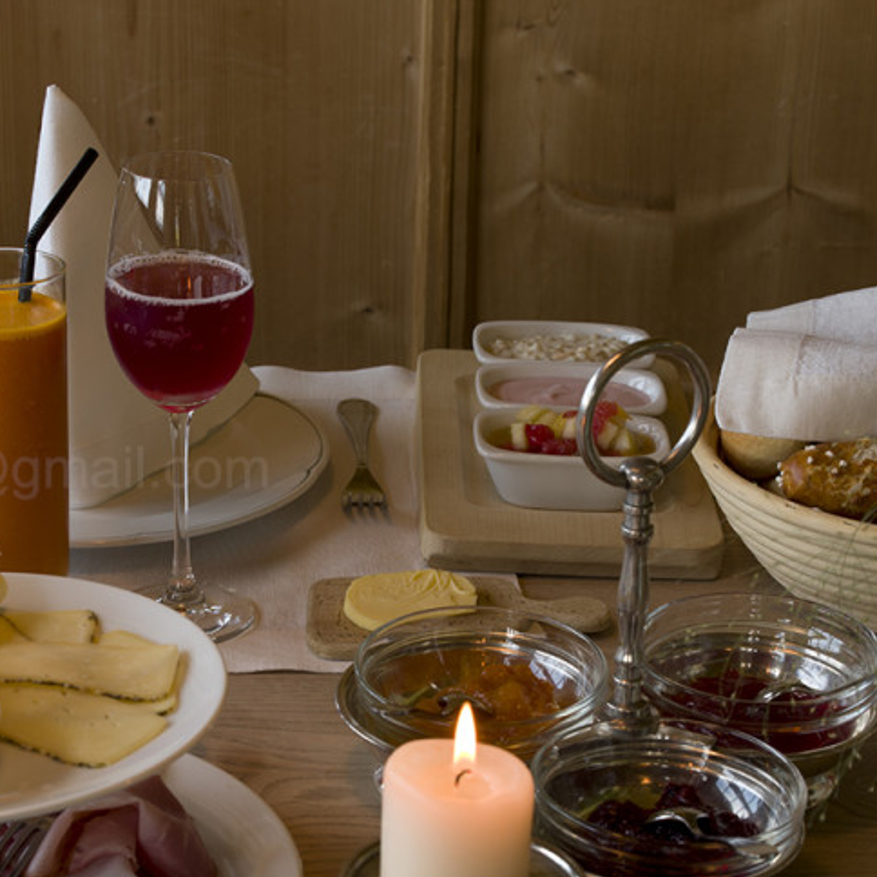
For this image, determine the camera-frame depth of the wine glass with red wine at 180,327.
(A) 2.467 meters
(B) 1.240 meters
B
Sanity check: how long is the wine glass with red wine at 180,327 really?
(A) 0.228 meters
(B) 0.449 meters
A
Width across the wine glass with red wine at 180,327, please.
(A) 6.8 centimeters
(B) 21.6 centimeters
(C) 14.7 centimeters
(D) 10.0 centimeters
A
